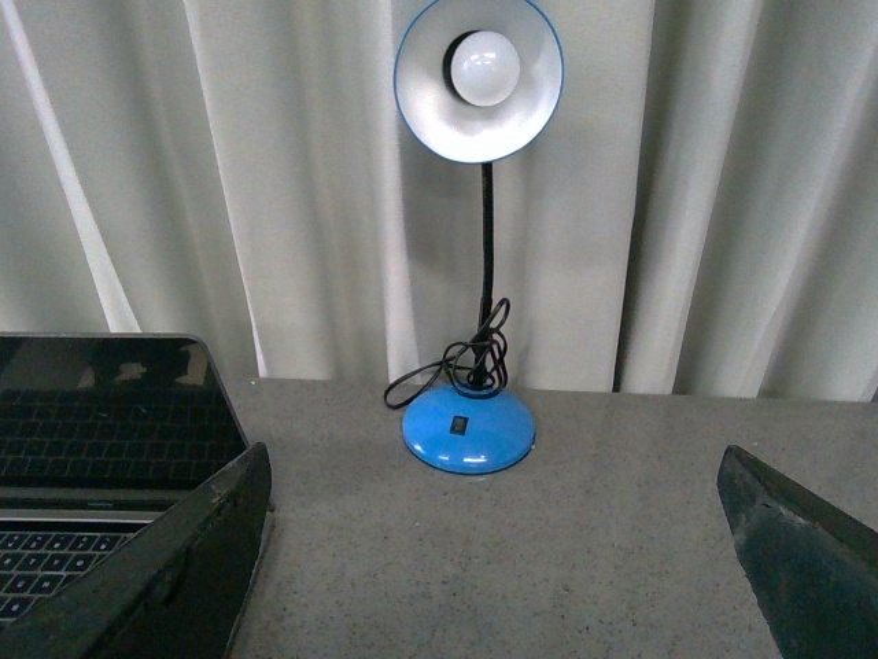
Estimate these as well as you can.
Depth of the blue desk lamp at 469,426 from the viewer? [inches]
21.1
